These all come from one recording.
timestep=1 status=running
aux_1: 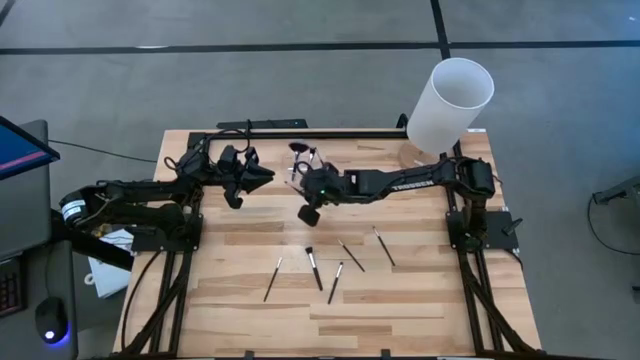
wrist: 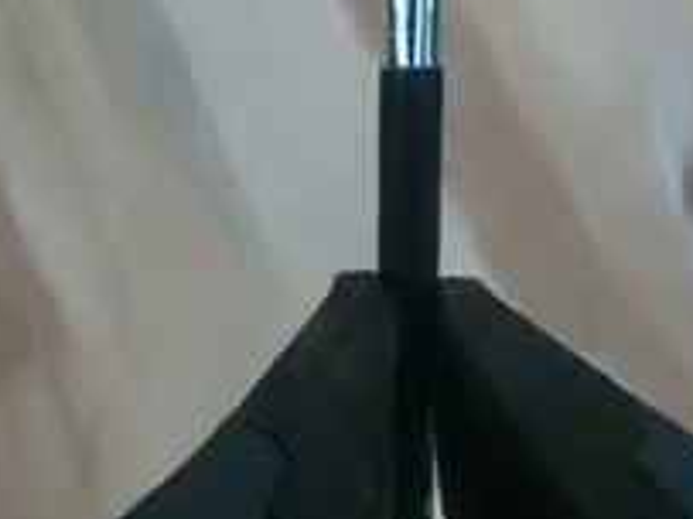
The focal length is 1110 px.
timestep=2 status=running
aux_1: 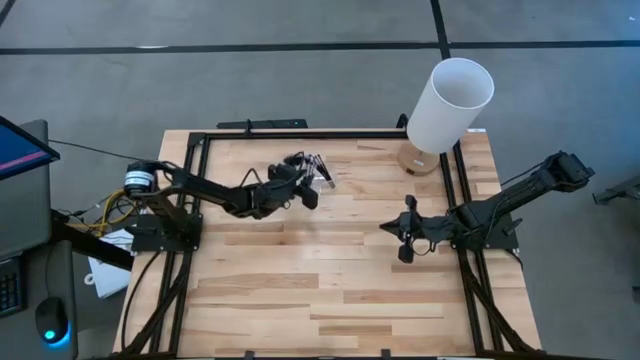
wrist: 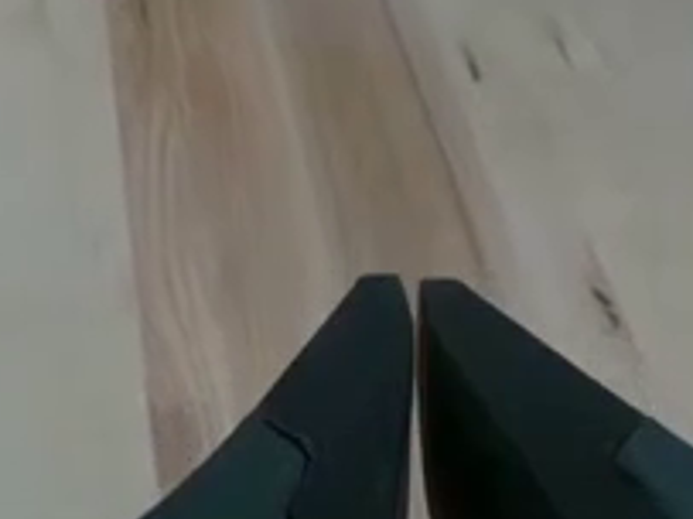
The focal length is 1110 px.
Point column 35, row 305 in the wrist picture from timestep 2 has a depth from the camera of 0.237 m.
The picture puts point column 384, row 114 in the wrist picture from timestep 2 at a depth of 0.279 m.
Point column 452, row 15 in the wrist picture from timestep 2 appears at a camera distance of 0.302 m.
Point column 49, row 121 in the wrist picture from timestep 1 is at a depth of 0.265 m.
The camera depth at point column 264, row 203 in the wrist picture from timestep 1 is 0.258 m.
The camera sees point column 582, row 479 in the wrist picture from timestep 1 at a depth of 0.068 m.
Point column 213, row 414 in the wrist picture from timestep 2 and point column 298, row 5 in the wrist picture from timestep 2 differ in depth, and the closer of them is point column 213, row 414 in the wrist picture from timestep 2.
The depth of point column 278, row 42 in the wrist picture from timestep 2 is 0.290 m.
